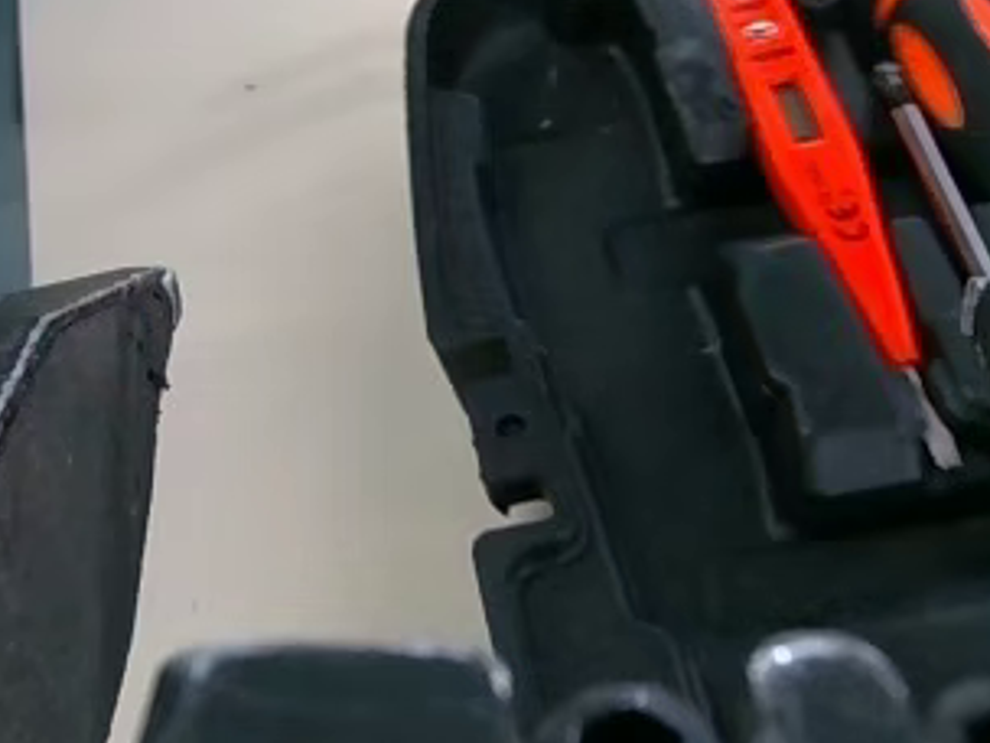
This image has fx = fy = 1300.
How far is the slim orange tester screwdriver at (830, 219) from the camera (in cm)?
24.1
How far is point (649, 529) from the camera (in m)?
0.20
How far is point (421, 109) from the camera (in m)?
0.24
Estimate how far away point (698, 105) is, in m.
0.25
